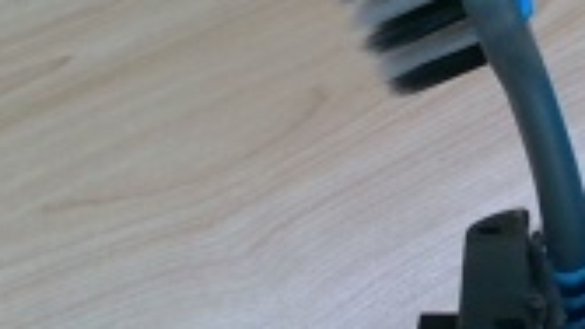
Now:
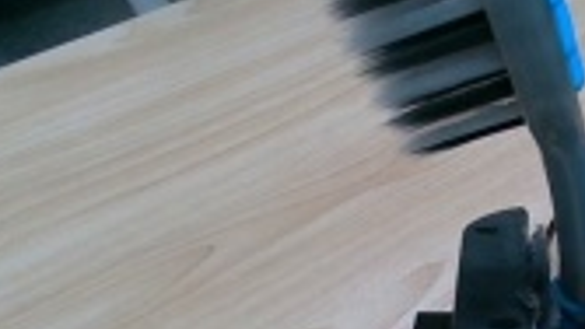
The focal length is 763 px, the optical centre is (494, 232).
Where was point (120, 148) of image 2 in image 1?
out of view
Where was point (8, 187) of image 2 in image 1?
out of view
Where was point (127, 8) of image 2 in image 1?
out of view
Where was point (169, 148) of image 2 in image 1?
out of view
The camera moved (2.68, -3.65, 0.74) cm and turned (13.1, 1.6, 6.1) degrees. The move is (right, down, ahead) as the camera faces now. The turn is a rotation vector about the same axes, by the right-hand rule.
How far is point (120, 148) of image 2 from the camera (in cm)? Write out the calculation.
In image 1: out of view, so can't triangulate
Depth ~ 33.9 cm
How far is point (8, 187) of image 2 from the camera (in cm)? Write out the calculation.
In image 1: out of view, so can't triangulate
Depth ~ 32.5 cm
